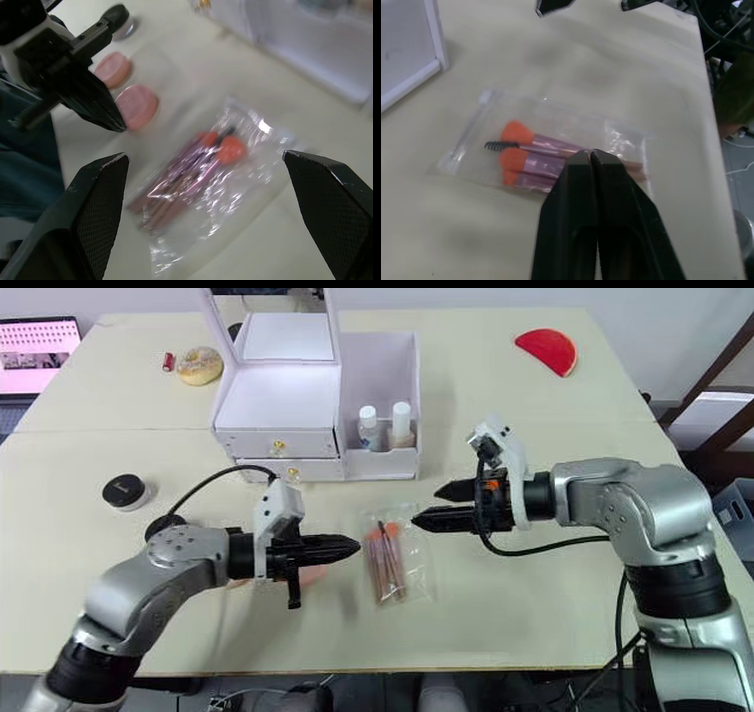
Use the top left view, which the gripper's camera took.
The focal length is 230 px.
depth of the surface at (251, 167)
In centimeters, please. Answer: 18.7 centimetres
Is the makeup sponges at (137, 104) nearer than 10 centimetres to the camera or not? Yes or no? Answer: No
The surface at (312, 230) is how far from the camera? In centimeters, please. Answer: 8.1 centimetres
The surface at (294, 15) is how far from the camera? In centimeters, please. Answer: 16.8 centimetres
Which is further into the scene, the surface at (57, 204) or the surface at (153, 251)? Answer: The surface at (153, 251)
